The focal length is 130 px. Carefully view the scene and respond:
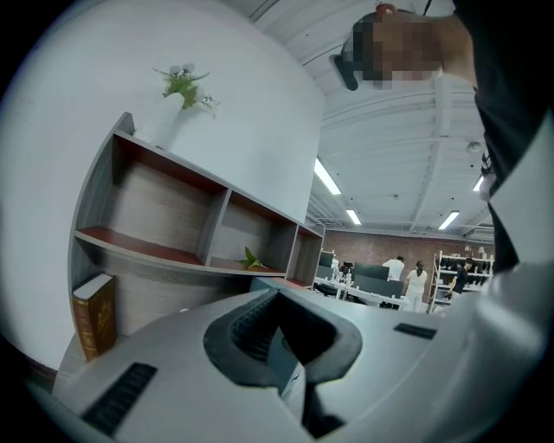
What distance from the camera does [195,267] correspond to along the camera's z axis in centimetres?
26.2

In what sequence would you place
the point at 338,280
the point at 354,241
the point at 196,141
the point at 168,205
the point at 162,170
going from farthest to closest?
the point at 354,241, the point at 338,280, the point at 196,141, the point at 168,205, the point at 162,170

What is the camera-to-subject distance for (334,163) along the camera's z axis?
2.20 metres

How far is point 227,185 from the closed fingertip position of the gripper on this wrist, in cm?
28.5

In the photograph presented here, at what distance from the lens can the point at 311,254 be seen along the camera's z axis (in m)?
0.70

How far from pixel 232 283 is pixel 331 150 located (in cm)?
236.0

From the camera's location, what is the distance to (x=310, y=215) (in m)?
4.80

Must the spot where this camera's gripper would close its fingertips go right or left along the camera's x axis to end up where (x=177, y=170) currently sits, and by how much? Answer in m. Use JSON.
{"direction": "left", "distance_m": 0.248}

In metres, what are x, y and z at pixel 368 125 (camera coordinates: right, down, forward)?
(1.216, -1.296, 1.258)

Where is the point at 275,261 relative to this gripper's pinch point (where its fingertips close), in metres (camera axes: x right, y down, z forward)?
(-0.008, 0.103, 0.418)

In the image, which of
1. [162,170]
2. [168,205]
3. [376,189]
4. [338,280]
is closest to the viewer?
[162,170]

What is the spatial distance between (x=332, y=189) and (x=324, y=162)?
545mm

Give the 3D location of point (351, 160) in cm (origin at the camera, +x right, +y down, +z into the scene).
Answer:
(134.1, -112.6, 197.8)

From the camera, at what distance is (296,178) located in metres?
0.72

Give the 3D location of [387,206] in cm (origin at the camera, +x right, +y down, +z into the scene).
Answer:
(299.7, -48.0, 286.7)

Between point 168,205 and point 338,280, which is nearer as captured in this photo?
point 168,205

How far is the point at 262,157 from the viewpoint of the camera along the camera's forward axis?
21.52 inches

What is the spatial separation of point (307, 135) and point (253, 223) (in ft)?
2.46

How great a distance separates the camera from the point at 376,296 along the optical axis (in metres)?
1.58

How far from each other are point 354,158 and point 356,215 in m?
1.86

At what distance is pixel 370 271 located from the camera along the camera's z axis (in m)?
1.86

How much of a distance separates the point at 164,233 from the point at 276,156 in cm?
56.9

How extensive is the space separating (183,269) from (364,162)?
269.6 cm

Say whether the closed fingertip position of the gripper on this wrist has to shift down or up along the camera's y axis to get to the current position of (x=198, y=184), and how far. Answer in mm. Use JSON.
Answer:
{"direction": "up", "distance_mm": 167}

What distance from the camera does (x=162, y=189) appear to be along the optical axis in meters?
0.30

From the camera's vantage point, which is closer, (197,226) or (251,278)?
(197,226)

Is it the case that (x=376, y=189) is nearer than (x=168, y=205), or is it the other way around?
(x=168, y=205)
